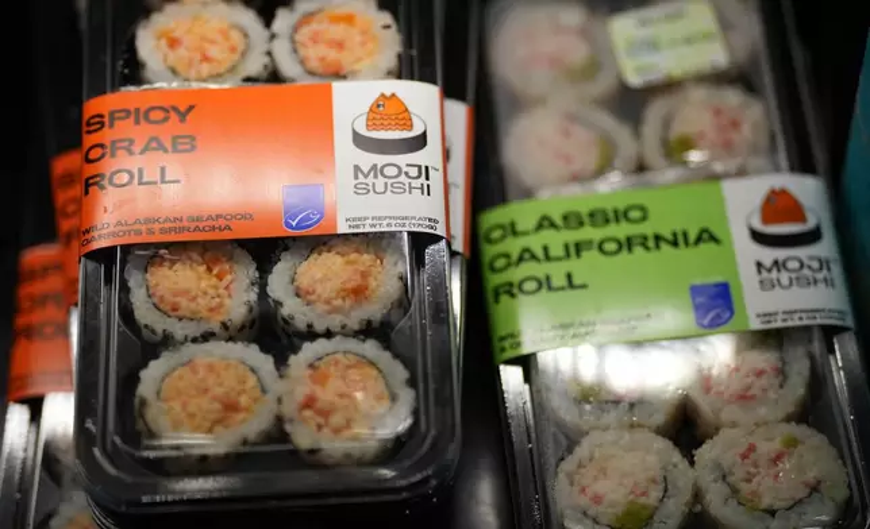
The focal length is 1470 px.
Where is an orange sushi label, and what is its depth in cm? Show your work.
Position in the image: (262, 162)
Edges: (81, 173), (443, 154)
Apparent span = √((443 - 81)² + (173 - 154)²) = 362 px
True span ≈ 8.9 cm
Depth = focal length × true span / apparent span = 1470 × 8.9 / 362 = 36.1 cm
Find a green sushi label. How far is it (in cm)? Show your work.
Position in the image: (662, 263)
Edges: (484, 280), (835, 247)
Apparent span = √((835 - 484)² + (280 - 247)²) = 353 px
True span ≈ 9.2 cm
Depth = focal length × true span / apparent span = 1470 × 9.2 / 353 = 38.3 cm
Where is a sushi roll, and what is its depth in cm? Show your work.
Position in the image: (613, 387)
Edges: (539, 383), (682, 392)
Apparent span = √((682 - 539)² + (392 - 383)²) = 143 px
True span ≈ 3.7 cm
Depth = focal length × true span / apparent span = 1470 × 3.7 / 143 = 38.0 cm
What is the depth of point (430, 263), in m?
0.360
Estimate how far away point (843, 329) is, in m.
0.380
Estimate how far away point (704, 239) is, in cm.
38.5
